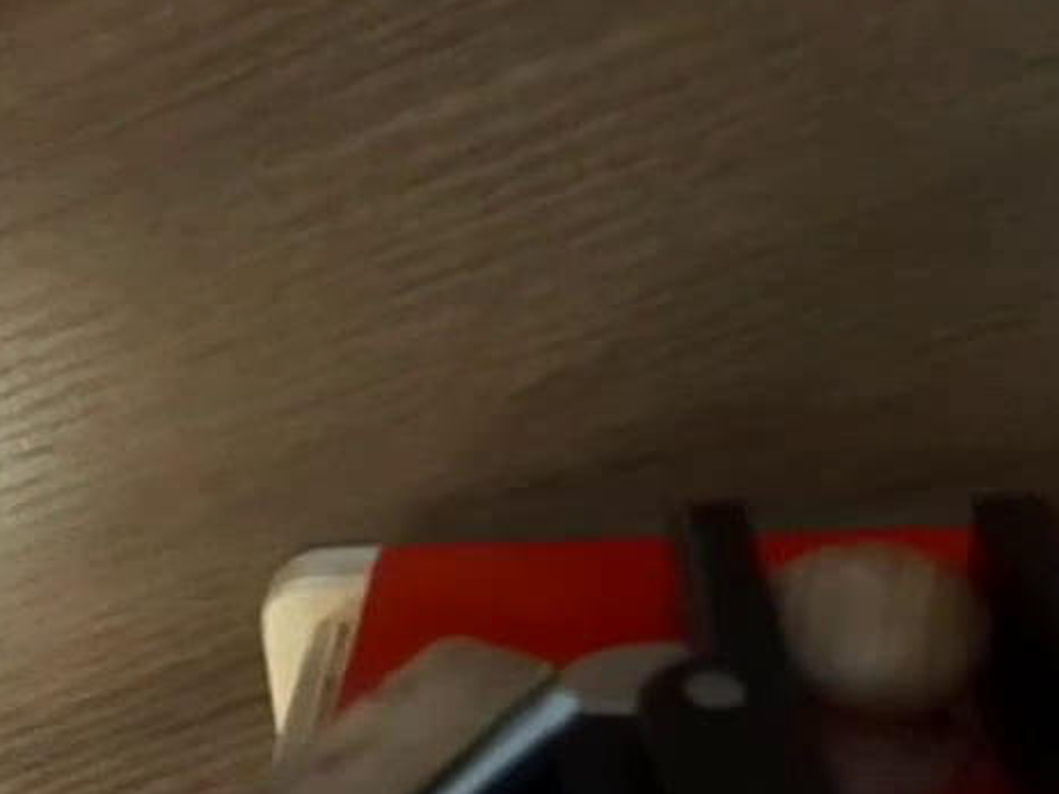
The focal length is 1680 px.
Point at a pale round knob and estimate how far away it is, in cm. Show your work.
Location: (881, 607)
Edges: (881, 543), (881, 717)
Apparent span = 717 − 543 = 174 px
Physical span ≈ 1.7 cm
Depth = focal length × physical span ÷ apparent span = 1680 × 1.7 ÷ 174 = 16.4 cm
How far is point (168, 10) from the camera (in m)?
0.199
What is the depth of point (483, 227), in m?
0.210
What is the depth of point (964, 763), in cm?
16.3
